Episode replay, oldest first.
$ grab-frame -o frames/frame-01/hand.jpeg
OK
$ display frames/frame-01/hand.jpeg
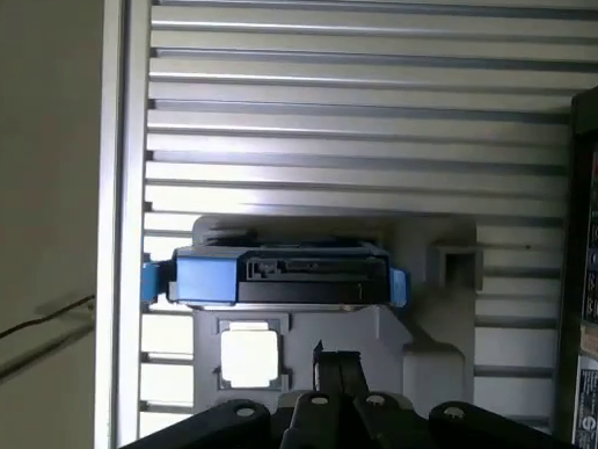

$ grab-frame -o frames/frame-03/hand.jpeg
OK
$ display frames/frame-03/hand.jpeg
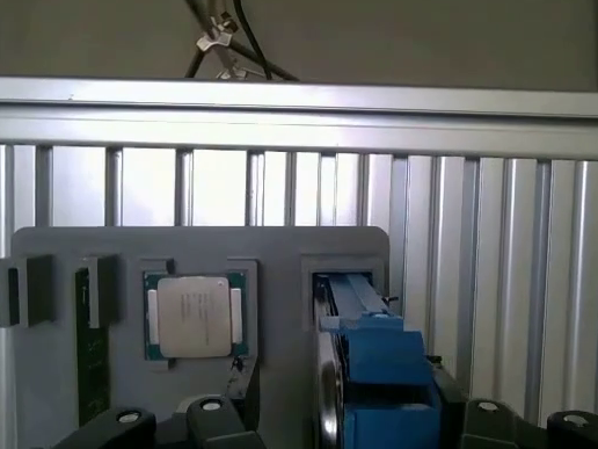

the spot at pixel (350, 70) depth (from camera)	1068 millimeters
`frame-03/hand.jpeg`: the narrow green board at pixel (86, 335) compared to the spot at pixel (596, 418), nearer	the spot at pixel (596, 418)
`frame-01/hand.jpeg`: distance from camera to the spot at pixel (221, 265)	199 millimeters
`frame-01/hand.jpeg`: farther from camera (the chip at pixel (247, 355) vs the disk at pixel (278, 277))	the chip
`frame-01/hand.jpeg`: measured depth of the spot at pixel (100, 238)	356 millimeters
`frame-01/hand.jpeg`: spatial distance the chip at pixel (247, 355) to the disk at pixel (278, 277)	158 millimeters
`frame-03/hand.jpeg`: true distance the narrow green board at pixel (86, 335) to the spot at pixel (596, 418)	218 millimeters
